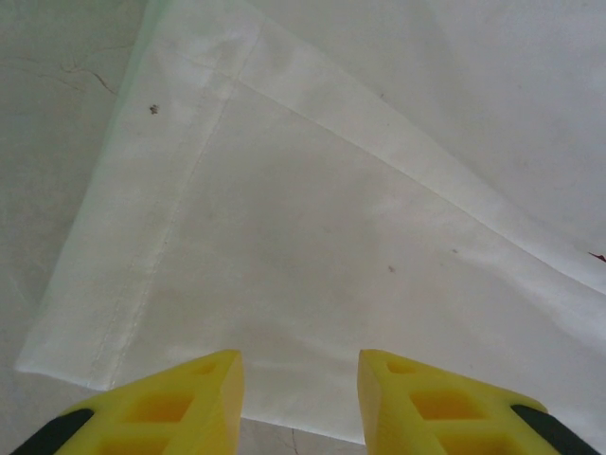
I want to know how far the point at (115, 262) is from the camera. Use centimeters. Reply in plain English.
The range from the camera to the point at (115, 262) is 11 centimeters.
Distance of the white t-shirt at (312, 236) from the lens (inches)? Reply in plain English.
Relative to the camera, the white t-shirt at (312, 236) sits at a depth of 5 inches.
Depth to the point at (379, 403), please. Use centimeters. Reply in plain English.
Relative to the camera, the point at (379, 403) sits at a depth of 7 centimeters.
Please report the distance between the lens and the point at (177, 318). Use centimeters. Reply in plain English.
Relative to the camera, the point at (177, 318) sits at a depth of 12 centimeters.
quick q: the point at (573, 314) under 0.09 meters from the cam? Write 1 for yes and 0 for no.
0
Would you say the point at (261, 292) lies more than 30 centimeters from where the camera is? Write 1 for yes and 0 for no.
0
